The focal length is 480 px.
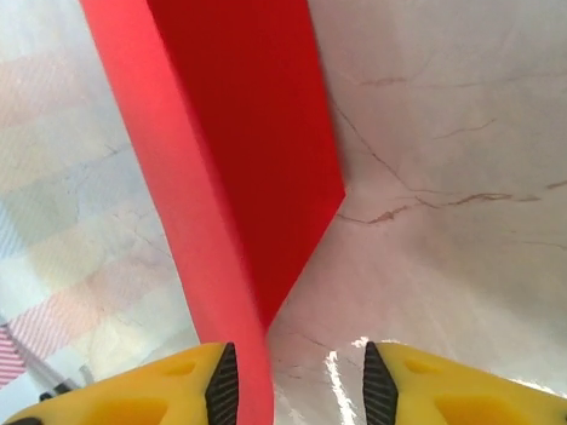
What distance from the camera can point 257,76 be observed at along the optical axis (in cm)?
9.4

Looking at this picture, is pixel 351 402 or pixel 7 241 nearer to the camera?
pixel 351 402

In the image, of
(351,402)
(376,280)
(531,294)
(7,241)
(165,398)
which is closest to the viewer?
(165,398)

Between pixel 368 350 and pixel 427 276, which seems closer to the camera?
pixel 368 350

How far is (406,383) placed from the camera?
7.2cm

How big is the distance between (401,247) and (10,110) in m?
0.241

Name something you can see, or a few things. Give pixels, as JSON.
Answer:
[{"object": "paper", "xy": [213, 76]}]

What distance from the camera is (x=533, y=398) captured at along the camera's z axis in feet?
0.219

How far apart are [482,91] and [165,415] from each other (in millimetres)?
73

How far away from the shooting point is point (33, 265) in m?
0.391

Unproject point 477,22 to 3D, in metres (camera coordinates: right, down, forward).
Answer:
(0.032, -0.032, 0.077)

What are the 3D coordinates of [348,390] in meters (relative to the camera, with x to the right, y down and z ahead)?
(0.021, 0.057, 0.154)

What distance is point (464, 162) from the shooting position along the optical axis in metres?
0.090

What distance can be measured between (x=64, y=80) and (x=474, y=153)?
0.564ft

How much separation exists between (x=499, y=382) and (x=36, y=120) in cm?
24.0

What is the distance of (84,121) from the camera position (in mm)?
200

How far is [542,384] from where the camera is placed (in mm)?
102

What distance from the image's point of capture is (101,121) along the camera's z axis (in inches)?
7.46
